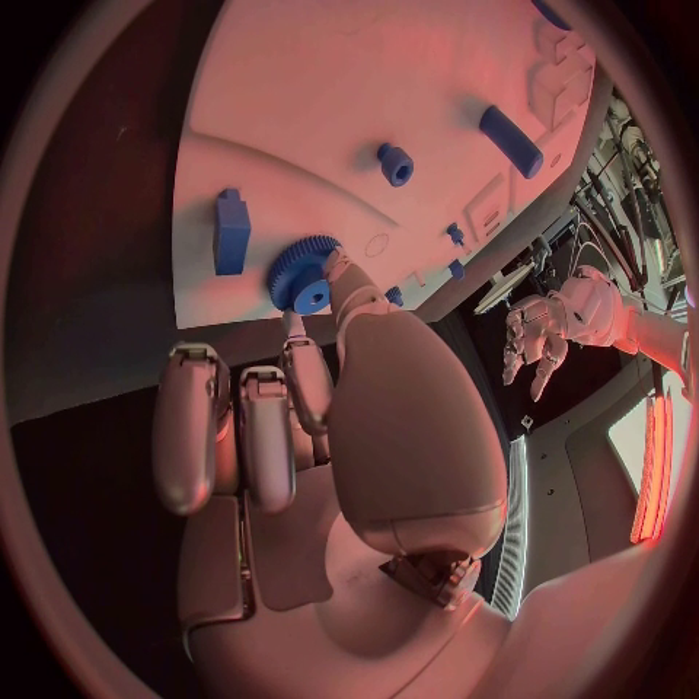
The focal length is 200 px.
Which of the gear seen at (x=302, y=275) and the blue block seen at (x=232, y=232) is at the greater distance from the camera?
Probably the gear.
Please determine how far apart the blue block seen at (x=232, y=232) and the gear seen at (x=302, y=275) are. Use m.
0.062 meters or so.
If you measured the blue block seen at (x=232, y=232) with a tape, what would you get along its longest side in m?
It comes to about 0.031 meters.
